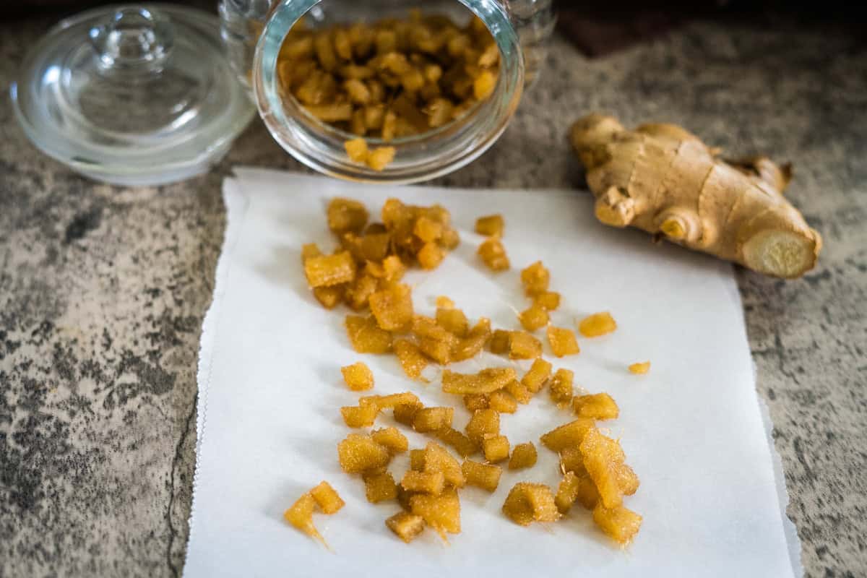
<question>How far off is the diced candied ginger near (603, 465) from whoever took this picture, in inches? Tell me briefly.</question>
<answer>Maybe 18.4 in.</answer>
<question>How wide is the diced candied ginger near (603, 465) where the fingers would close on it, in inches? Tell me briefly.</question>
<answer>Something like 0.5 in.</answer>
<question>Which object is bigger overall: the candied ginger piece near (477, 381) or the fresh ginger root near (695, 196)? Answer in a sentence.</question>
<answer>I'd go with the fresh ginger root.</answer>
